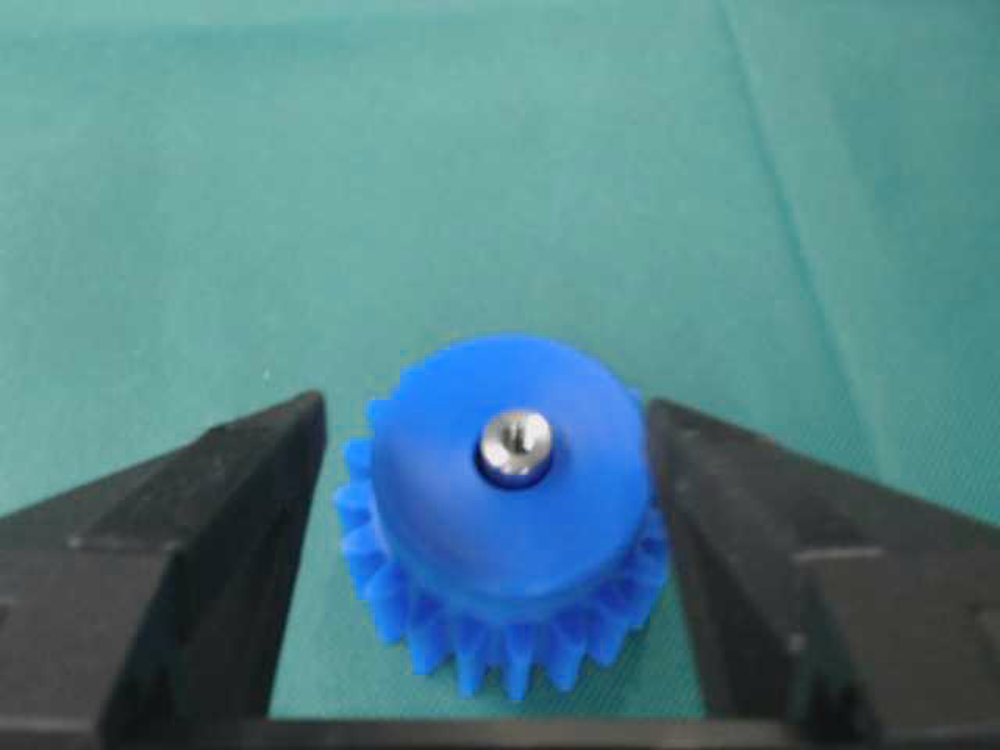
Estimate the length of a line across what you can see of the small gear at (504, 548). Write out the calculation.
Actual size ~ 6.8 cm
Edge pixels: (466, 341), (530, 682)
Size in pixels = sqrt((530 - 466)**2 + (682 - 341)**2) = 347 px
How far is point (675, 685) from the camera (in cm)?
19.9
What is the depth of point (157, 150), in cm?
26.3
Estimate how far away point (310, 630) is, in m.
0.204
